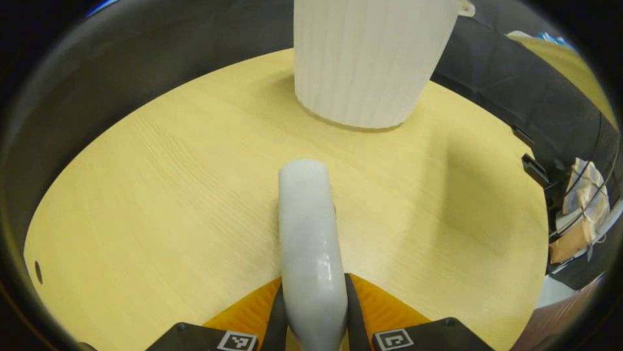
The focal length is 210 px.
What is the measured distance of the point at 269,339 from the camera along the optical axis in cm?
6.3

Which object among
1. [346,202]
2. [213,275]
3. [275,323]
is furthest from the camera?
[346,202]

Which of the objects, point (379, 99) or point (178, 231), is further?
point (379, 99)

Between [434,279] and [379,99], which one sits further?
[379,99]

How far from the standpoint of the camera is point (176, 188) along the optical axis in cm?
18.8

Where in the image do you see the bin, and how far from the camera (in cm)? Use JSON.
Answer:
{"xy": [366, 45], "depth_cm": 16.2}

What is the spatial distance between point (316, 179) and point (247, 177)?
0.094 m

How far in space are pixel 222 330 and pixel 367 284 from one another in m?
0.091

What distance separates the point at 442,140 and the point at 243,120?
292 millimetres

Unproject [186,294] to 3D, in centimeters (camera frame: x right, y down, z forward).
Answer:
(-10.4, 10.9, 12.4)

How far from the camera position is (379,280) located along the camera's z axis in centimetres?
14.6

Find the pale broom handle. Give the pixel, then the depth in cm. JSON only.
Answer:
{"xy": [310, 242], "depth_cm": 11.2}

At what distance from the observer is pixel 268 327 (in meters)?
0.072

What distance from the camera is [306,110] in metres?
0.286

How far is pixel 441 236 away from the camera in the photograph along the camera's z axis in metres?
0.174

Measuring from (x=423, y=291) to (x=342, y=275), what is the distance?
0.100 meters

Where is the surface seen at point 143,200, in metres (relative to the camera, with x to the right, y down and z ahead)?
(-0.185, 0.027, 0.175)

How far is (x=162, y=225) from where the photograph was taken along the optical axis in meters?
0.161

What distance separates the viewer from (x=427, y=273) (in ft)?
0.491
